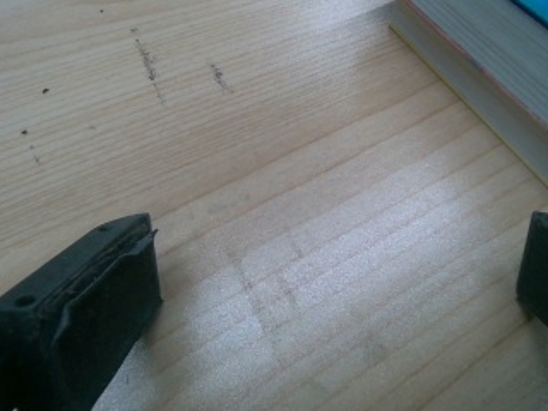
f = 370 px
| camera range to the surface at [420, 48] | 5 inches. |
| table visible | Yes. |
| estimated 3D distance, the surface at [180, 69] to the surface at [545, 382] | 6 inches. |
